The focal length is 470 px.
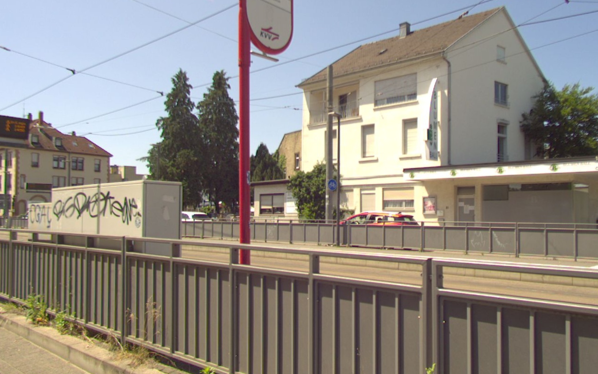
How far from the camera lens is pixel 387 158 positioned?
28087mm

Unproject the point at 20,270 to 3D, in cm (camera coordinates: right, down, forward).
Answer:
(-328, 96, 563)

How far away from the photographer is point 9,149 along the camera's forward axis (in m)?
10.9

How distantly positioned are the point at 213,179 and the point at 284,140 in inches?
686

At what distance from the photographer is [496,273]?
1008cm

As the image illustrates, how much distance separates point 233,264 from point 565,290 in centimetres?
866

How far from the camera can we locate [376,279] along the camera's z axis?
34.1 feet

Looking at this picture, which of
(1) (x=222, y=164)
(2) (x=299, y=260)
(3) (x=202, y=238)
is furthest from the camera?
(1) (x=222, y=164)

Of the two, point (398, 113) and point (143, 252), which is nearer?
point (143, 252)

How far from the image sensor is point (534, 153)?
101 ft

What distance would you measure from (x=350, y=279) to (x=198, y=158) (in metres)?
40.1

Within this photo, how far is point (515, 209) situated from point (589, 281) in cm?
1495

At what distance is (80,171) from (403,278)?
80.4m

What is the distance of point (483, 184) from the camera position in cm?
2408

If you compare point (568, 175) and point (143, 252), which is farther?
point (568, 175)

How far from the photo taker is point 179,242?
4.04m

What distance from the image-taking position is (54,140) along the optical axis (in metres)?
77.7

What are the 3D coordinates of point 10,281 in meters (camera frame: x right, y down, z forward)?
(-3.52, 1.12, 5.83)

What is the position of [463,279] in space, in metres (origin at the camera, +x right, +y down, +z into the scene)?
(3.69, 2.01, 10.29)

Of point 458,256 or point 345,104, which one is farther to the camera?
point 345,104

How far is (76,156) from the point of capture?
80.1m

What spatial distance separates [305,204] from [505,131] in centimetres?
1368

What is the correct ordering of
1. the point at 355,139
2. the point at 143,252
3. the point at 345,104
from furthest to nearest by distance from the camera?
1. the point at 345,104
2. the point at 355,139
3. the point at 143,252
